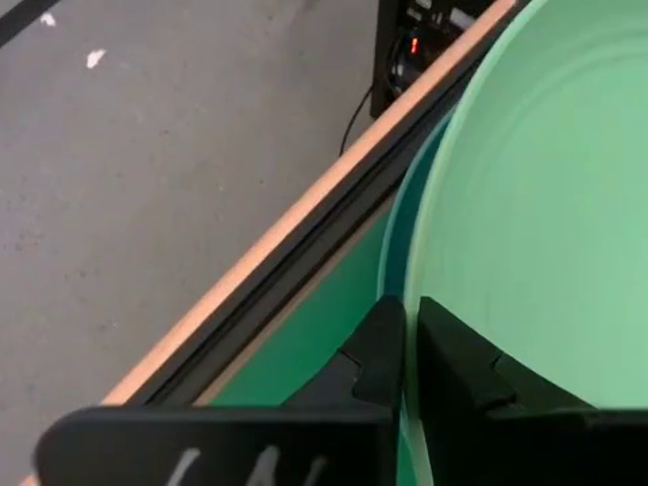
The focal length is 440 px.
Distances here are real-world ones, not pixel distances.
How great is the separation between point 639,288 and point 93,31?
55.98 inches

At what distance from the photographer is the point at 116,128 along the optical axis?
1.17 m

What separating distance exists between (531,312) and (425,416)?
0.186ft

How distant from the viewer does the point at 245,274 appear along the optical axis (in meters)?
0.20

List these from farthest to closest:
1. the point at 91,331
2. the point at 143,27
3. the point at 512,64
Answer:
the point at 143,27, the point at 91,331, the point at 512,64

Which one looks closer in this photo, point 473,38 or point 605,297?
point 605,297

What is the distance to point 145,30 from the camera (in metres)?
1.22

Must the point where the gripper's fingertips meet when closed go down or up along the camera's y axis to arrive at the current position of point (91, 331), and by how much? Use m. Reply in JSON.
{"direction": "down", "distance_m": 0.187}

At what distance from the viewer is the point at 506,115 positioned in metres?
0.12

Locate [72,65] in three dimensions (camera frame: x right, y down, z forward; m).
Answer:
(-0.652, -0.463, 1.205)

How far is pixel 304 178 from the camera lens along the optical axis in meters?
1.11

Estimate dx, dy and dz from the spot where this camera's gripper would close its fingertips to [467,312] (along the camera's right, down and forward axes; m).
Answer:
(0.020, 0.000, 0.013)

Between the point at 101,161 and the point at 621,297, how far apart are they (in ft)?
4.03

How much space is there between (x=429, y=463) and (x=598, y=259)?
8.3 centimetres

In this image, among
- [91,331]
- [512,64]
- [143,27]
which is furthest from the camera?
[143,27]

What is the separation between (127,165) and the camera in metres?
1.15

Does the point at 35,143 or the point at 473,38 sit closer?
the point at 473,38

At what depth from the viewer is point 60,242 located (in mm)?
1115

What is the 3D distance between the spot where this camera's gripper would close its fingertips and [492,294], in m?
0.03

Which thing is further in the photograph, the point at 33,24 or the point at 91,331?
the point at 33,24

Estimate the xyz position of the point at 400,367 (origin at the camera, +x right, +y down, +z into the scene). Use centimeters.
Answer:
(1.2, 2.0, 7.0)

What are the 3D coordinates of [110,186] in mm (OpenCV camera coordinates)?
(-526, -138, 1136)

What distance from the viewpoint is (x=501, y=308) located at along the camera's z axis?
125 millimetres

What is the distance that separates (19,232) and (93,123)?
1.052 ft

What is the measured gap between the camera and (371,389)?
0.06m

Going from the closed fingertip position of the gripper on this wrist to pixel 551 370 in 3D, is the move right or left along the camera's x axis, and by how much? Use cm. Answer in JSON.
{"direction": "right", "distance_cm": 4.8}

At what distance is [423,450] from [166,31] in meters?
1.35
